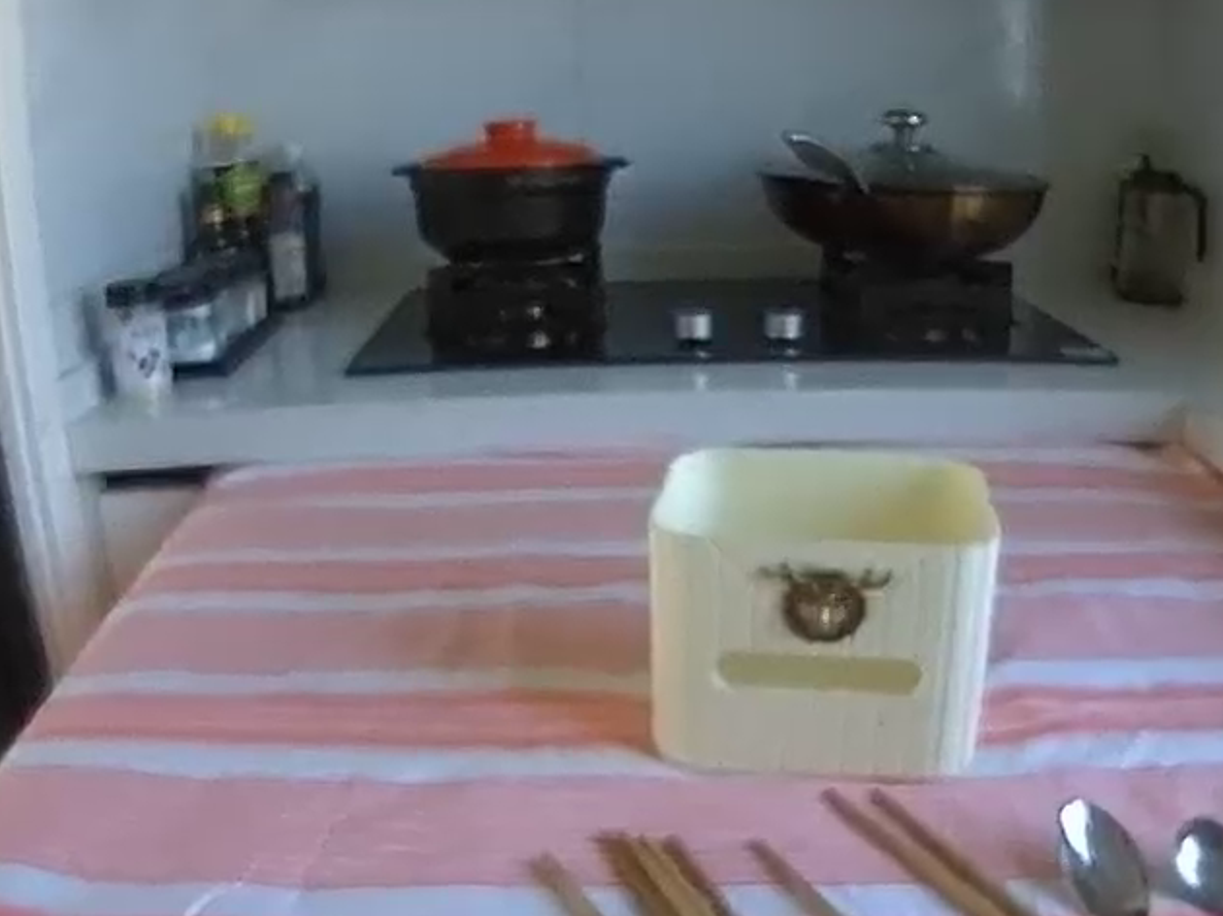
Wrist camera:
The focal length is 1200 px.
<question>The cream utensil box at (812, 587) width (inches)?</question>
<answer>6.2</answer>
